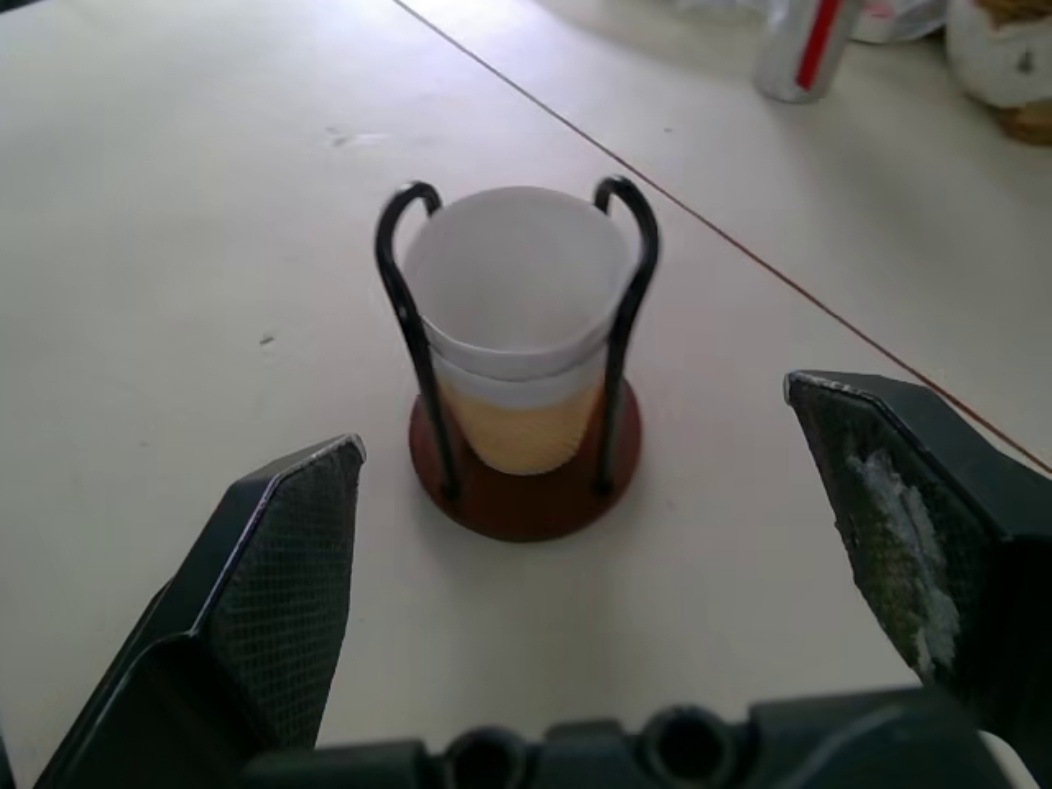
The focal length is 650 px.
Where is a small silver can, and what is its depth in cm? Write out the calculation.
Location: (809, 32)
Opposite edges: (766, 38), (840, 54)
Apparent size = sqrt((840 - 766)^2 + (54 - 38)^2) = 76 px
Actual size ≈ 4.5 cm
Depth = focal length * actual size / apparent size = 650 * 4.5 / 76 = 38.5 cm
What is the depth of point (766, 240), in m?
0.349
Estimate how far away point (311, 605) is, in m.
0.078
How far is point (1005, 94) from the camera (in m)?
0.362
